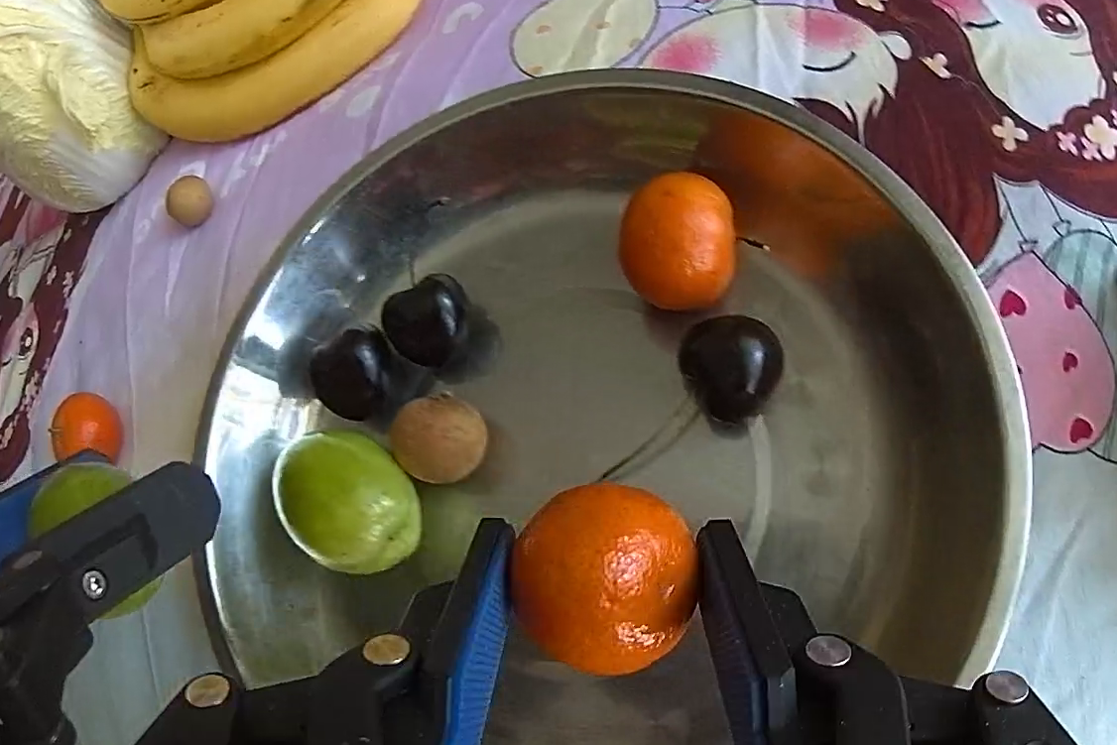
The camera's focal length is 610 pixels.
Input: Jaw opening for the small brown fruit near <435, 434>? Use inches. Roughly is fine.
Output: about 1 inch
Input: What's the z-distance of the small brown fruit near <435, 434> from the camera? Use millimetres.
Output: about 159 millimetres
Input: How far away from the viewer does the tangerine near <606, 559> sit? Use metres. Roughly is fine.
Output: about 0.10 metres
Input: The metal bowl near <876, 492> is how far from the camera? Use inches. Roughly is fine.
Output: about 6 inches
